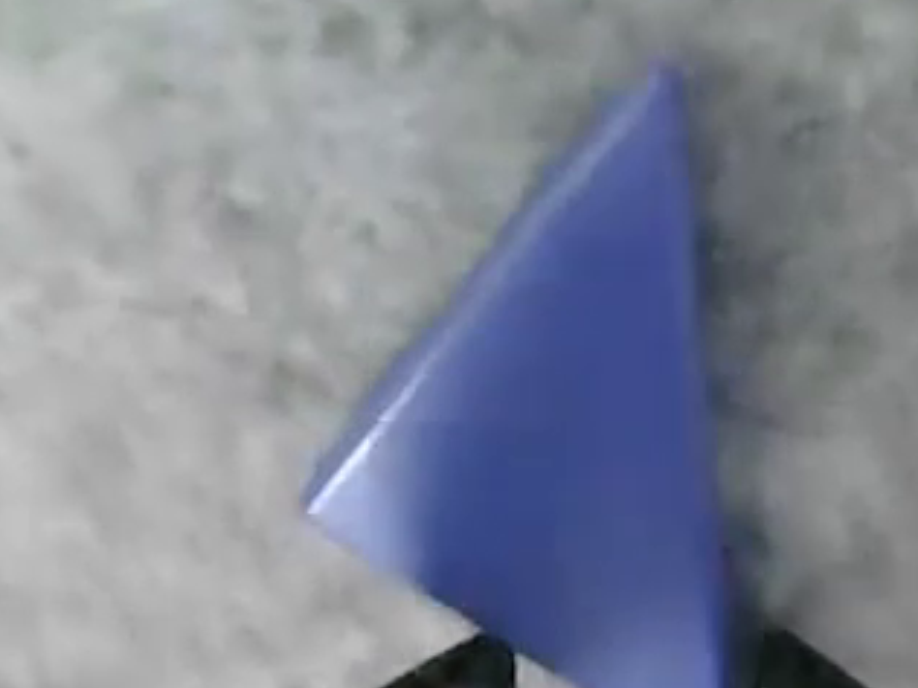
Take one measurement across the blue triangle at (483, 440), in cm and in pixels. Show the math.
Real size ≈ 3.3 cm
Edge pixels: (325, 454), (713, 420)
Apparent size = √((713 − 325)² + (454 − 420)²) = 389 px
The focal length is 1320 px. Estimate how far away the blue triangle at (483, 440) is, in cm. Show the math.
Depth = focal length × real size ÷ apparent size = 1320 × 3.3 ÷ 389 = 11.2 cm
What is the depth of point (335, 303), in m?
0.11
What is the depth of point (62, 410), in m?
0.12
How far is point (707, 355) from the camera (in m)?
0.11
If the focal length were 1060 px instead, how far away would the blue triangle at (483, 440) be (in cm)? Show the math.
Depth = focal length × real size ÷ apparent size = 1060 × 3.3 ÷ 389 = 9.0 cm
